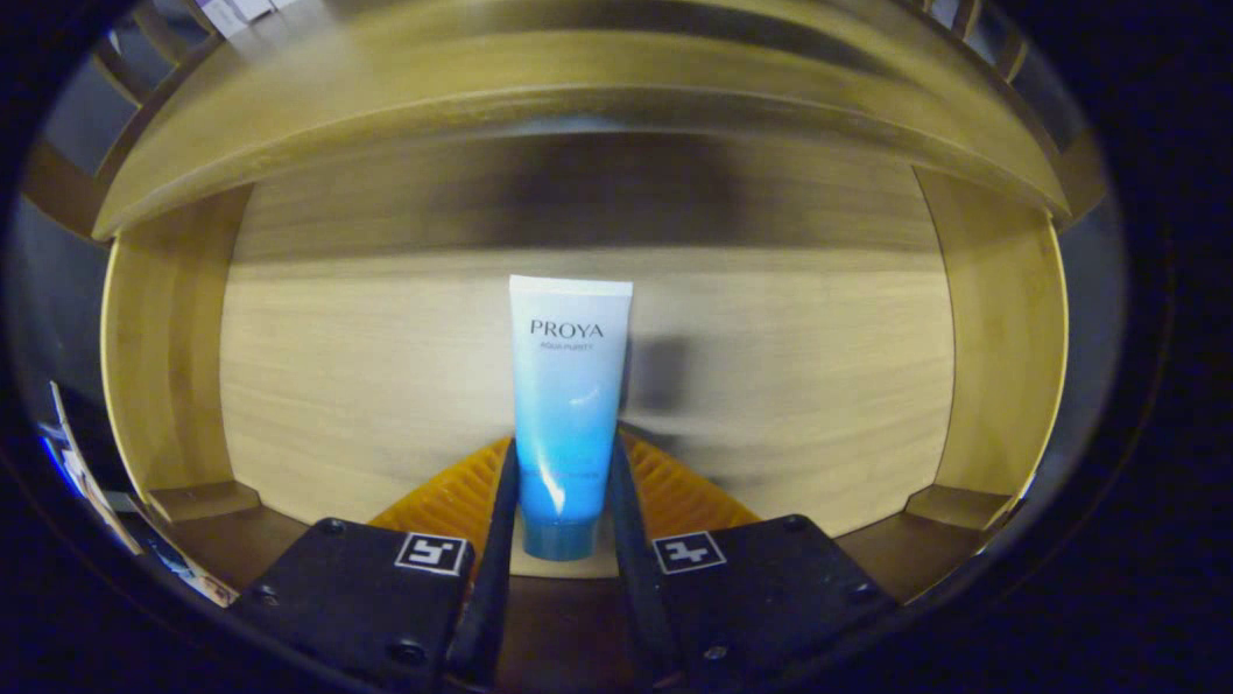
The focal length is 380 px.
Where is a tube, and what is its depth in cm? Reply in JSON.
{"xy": [568, 392], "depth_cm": 11.4}
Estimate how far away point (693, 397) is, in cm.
14.4
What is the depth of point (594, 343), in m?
0.11
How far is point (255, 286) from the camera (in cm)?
17.2
